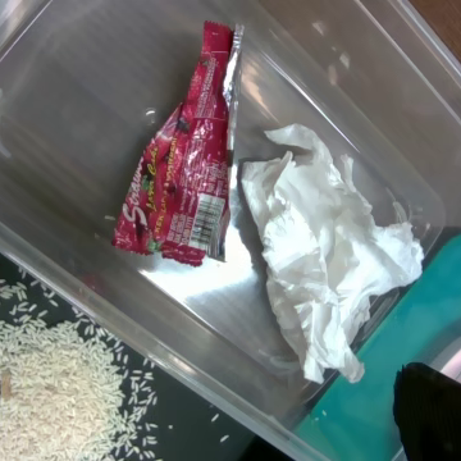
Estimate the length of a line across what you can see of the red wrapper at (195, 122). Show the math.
Actual span ≈ 13.1 cm
Edges: (166, 256), (217, 25)
Span in pixels = √((217 − 166)² + (256 − 25)²) = 237 px
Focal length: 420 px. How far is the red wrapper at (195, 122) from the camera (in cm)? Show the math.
Distance from the camera = focal length × actual span ÷ span in pixels = 420 × 13.1 ÷ 237 = 23.2 cm
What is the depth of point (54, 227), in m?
0.256
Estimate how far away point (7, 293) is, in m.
0.254
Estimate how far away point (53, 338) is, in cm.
26.3
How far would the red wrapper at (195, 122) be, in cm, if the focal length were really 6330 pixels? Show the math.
Distance from the camera = focal length × actual span ÷ span in pixels = 6330 × 13.1 ÷ 237 = 349.9 cm
